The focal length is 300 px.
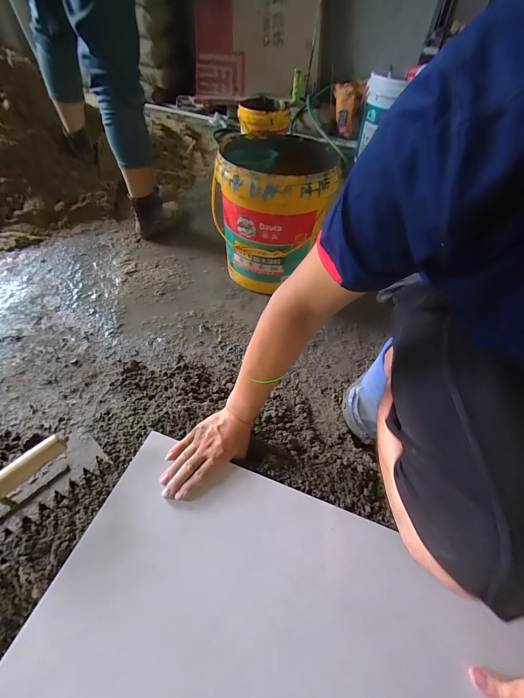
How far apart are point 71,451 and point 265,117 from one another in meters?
1.507

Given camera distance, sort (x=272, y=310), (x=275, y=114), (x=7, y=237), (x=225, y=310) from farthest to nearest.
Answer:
(x=275, y=114)
(x=7, y=237)
(x=225, y=310)
(x=272, y=310)

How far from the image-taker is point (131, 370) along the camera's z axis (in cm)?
71.9

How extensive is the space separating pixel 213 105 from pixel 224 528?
2.528m

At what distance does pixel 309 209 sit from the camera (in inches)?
28.46

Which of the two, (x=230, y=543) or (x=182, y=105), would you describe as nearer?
(x=230, y=543)

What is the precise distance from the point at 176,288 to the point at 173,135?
47.55 inches

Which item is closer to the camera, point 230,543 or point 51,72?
point 230,543

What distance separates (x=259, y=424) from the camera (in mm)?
604

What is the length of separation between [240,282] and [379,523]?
72.7cm

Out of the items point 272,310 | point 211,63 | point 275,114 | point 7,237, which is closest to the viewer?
point 272,310

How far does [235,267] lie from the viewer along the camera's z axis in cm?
90.9

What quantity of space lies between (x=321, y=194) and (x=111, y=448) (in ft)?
2.307

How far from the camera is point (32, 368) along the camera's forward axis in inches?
27.90

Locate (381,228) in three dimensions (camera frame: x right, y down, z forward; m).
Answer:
(0.098, -0.099, 0.244)

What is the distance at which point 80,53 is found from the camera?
0.725m

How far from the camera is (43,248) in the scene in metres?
1.000

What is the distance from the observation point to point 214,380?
704 millimetres

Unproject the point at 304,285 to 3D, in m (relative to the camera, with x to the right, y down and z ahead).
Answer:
(0.054, -0.080, 0.377)

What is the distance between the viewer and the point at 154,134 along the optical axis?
141.0cm

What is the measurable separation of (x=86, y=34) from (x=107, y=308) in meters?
0.610

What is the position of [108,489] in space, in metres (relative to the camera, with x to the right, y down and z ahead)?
(-0.248, 0.227, 0.478)
